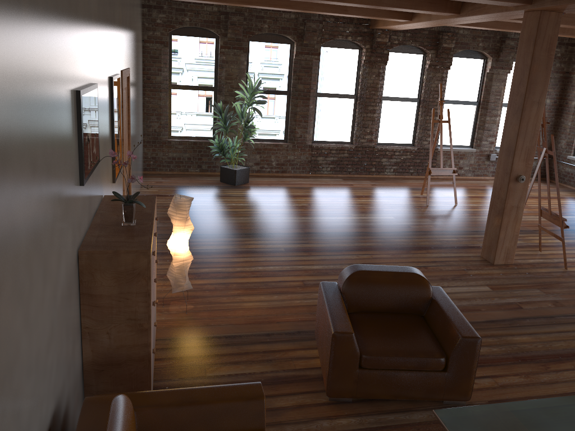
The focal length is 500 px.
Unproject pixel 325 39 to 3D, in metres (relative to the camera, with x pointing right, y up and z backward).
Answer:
(0.75, 3.06, -9.89)

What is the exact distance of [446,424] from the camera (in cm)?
259

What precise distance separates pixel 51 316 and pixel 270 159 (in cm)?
826

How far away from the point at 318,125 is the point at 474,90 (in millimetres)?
3710

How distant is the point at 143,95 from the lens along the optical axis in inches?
373

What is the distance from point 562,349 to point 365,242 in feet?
9.33

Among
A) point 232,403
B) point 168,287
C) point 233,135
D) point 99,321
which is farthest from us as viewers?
point 233,135

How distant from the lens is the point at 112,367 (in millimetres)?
3069

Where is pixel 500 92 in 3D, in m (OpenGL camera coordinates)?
(4.76, 2.24, -11.12)

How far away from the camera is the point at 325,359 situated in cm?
361

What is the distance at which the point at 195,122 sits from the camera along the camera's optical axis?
9967 mm

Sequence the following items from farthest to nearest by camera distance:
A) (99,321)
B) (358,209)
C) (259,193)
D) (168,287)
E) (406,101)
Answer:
(406,101), (259,193), (358,209), (168,287), (99,321)

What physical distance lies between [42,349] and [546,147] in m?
6.07

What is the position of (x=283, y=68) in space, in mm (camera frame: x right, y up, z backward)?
(-85, 2514, -10097)

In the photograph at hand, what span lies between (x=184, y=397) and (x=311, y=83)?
27.0 ft

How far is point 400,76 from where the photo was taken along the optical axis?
35.1ft

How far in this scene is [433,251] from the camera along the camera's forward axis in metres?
6.68

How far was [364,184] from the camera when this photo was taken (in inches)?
400

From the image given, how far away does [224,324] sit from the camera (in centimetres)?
450

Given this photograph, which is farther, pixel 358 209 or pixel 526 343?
pixel 358 209

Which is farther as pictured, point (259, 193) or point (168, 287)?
point (259, 193)

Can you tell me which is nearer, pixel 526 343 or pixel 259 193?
pixel 526 343

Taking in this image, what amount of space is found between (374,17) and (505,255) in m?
4.32
